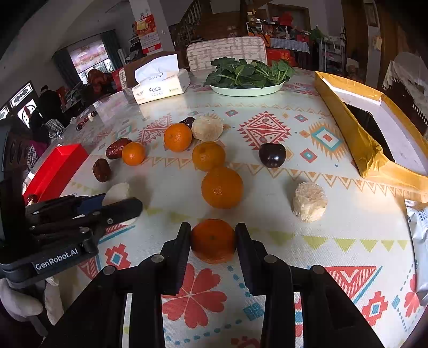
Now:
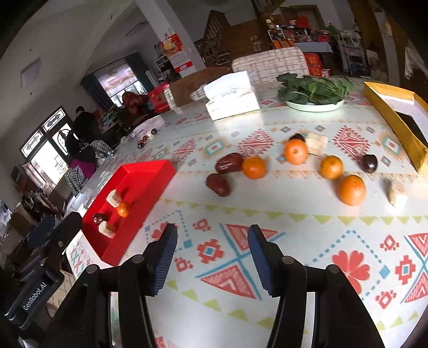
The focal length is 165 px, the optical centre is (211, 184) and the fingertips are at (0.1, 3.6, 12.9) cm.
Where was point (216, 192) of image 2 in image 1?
[96, 177]
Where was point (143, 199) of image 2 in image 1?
[54, 181]
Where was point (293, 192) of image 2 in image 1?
[159, 182]
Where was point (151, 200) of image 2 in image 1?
[62, 182]
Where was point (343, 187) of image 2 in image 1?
[206, 181]
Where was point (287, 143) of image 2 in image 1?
[169, 128]
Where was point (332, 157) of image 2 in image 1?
[207, 143]
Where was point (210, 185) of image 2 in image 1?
[94, 170]
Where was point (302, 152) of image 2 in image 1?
[181, 137]
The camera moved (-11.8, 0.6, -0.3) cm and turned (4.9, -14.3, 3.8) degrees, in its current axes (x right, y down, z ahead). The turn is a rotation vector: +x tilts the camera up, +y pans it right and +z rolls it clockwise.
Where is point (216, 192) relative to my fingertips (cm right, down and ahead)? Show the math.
Match in image 1: (96, 177)
Lens distortion: too large to triangulate
Depth ≈ 23.1 cm
Right of the camera = (x − centre x) × depth / focal length = (216 − 211) × 23.1 / 165 = 0.7 cm
Down from the camera = (y − centre y) × depth / focal length = (192 − 184) × 23.1 / 165 = 1.1 cm
Offset = (right, down, depth) − fingertips = (0.7, 1.1, 23.1) − (0.1, 3.6, 12.9) = (0.6, -2.5, 10.2) cm
Between the fingers? no
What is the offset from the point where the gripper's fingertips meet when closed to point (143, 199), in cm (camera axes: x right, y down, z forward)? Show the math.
Match in image 1: (54, 181)
Lens distortion: too large to triangulate
Depth ≈ 27.9 cm
Right of the camera ≈ -12.2 cm
Down from the camera ≈ 2.6 cm
Offset = (right, down, depth) − fingertips = (-12.2, 2.6, 27.9) − (0.1, 3.6, 12.9) = (-12.3, -1.0, 15.0) cm
Between the fingers? no
